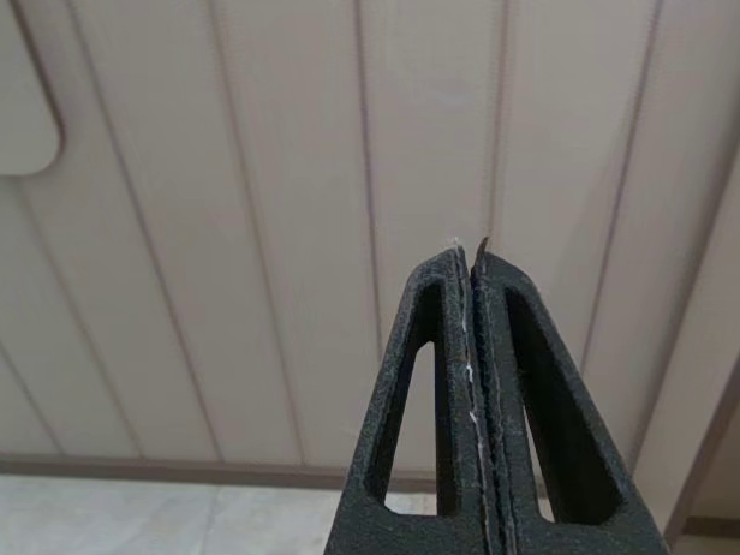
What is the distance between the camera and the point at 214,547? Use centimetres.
Approx. 102.7 cm.
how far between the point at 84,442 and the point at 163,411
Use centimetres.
Approx. 15.2 cm.
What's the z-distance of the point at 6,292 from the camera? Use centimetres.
Approx. 87.9 cm.
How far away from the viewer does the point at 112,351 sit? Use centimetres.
Approx. 93.6 cm.
